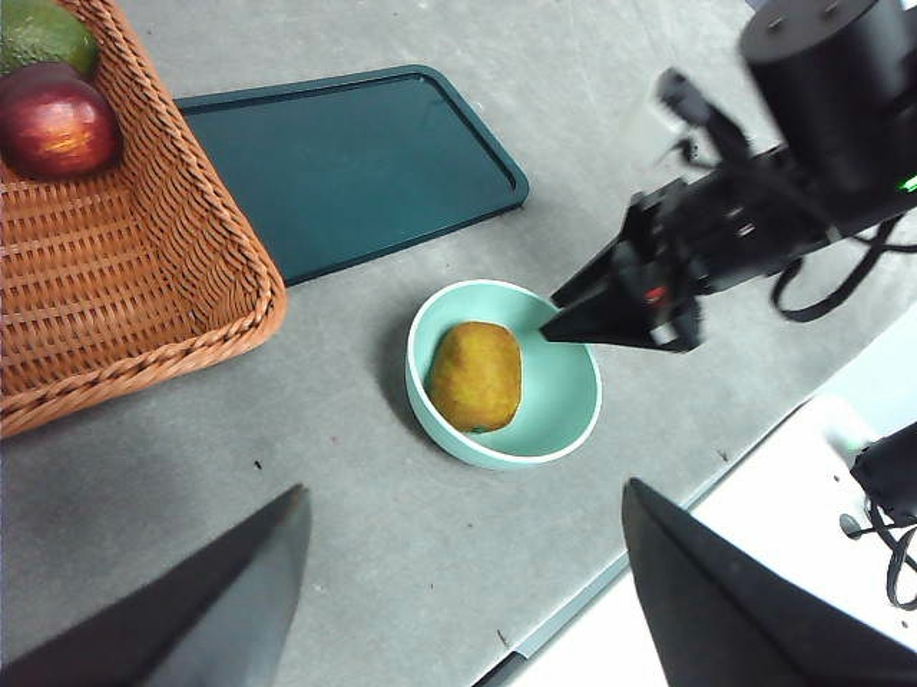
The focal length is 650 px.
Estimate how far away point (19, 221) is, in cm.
36.1
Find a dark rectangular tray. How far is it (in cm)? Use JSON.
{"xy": [346, 159], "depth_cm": 48.6}
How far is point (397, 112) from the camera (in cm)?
53.5
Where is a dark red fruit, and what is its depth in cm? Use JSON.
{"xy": [56, 123], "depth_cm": 34.1}
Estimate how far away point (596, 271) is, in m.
0.41
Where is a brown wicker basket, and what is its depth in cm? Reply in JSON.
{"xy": [86, 256], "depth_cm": 36.4}
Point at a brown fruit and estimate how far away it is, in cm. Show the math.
Location: (473, 375)
Opposite edges: (474, 321), (474, 431)
Span in the image = 431 - 321 = 110 px
True span ≈ 6.8 cm
Distance = focal length * true span / span in the image = 650 * 6.8 / 110 = 40.2 cm
